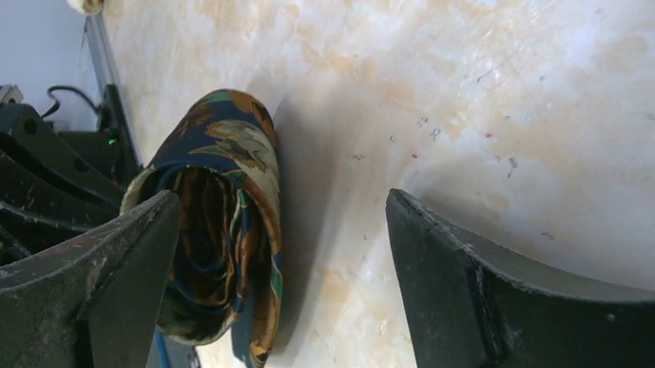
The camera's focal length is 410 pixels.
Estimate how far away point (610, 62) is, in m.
0.10
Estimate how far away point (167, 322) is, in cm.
20.3
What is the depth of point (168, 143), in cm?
18.4
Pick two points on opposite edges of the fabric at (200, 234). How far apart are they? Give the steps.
True span ~ 12.2 cm
Opposite edges: (197, 102), (204, 343)
Span in pixels = sqrt((204 - 197)**2 + (343 - 102)**2) = 241 px
